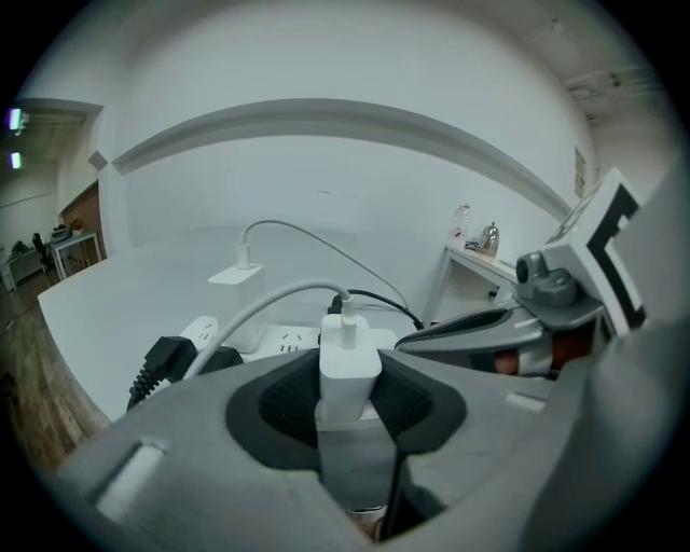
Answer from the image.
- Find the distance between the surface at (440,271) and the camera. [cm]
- ~112.4 cm
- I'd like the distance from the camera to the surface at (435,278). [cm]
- ~115.4 cm
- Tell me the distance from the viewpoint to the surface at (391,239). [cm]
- ~104.5 cm
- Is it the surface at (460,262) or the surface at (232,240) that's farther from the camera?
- the surface at (460,262)
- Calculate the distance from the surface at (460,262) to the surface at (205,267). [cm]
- ~123.3 cm
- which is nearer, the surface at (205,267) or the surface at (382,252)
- the surface at (205,267)
